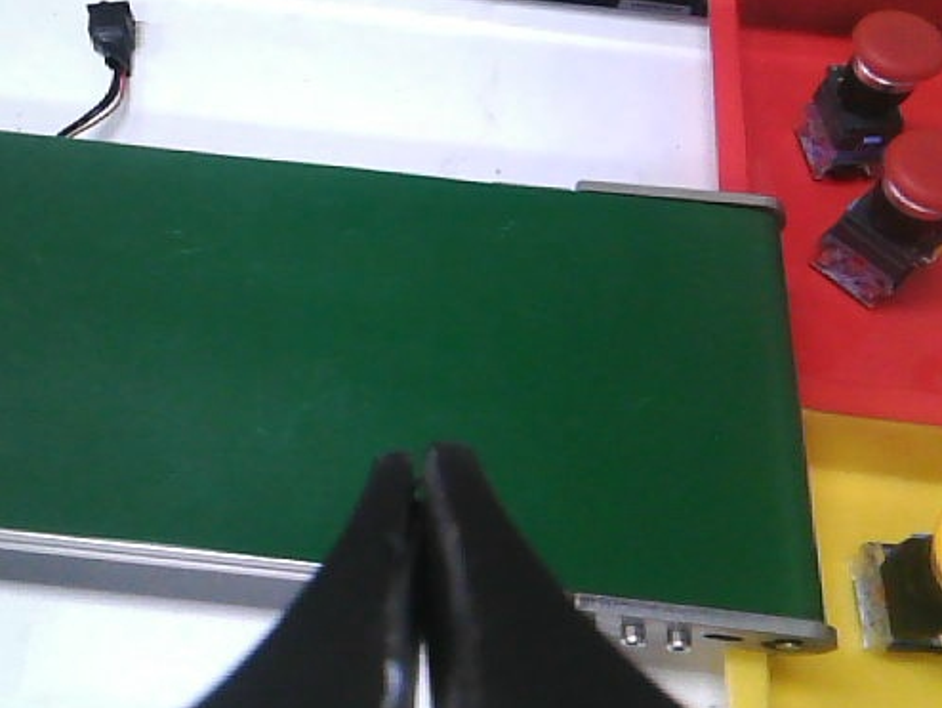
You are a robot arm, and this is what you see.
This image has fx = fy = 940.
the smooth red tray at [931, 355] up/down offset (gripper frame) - down: 4 inches
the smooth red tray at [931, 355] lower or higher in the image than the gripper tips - higher
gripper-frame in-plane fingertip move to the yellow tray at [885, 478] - right: 7 inches, down: 5 inches
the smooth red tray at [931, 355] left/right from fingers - right: 8 inches
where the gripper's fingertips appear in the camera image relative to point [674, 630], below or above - above
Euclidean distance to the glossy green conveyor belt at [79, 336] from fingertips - 9 inches
